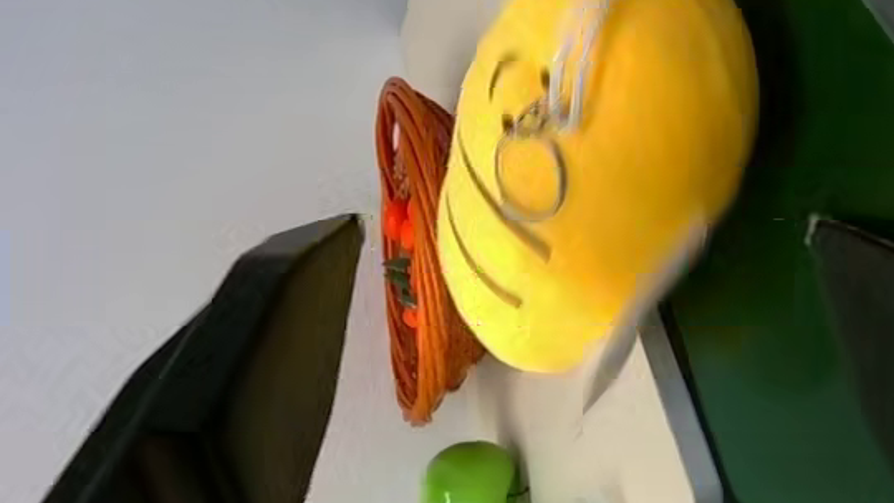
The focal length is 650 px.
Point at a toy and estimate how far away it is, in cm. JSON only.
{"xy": [608, 106], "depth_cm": 10.6}
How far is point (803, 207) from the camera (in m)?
0.109
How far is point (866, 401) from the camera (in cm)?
8.6
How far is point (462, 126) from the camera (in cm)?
13.7
